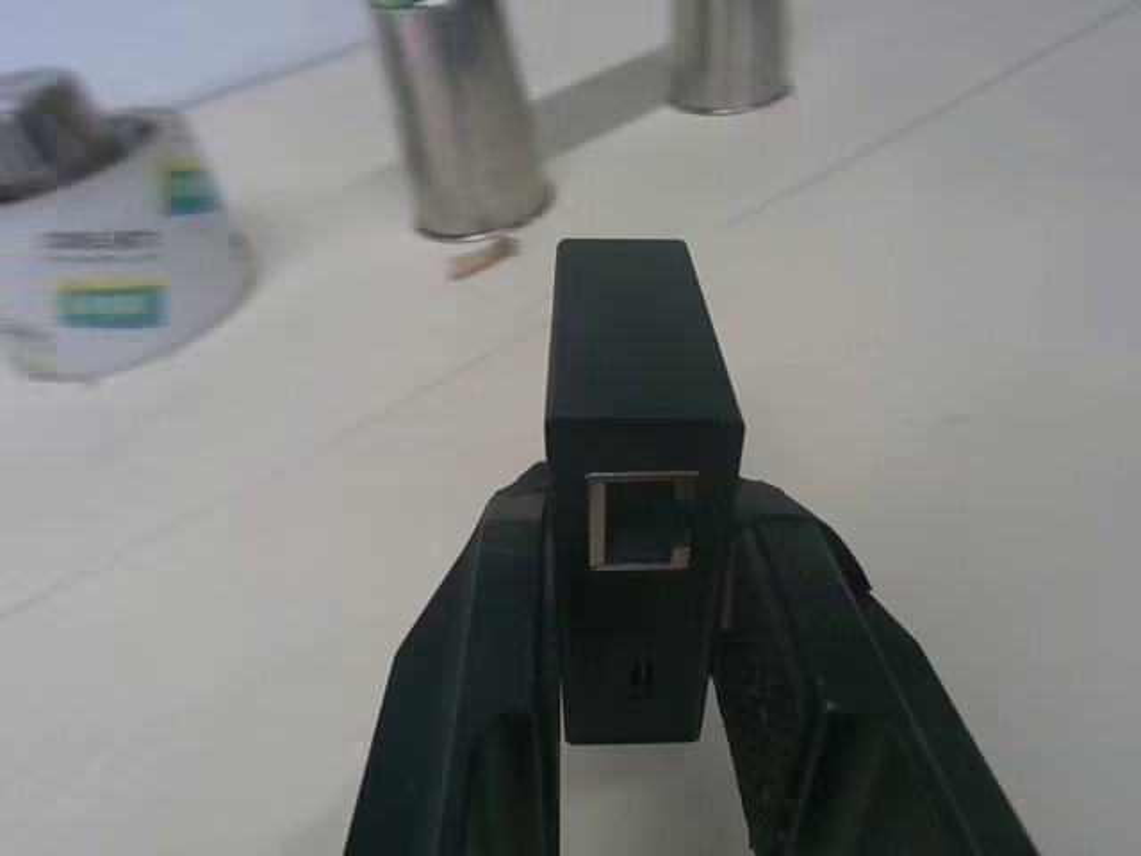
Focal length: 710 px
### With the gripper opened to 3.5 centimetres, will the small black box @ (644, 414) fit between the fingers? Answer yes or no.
Yes

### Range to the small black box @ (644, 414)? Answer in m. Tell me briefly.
The camera is separated from the small black box @ (644, 414) by 0.067 metres.

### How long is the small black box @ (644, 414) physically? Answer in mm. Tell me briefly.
The estimate for the length of the small black box @ (644, 414) is 67 millimetres.

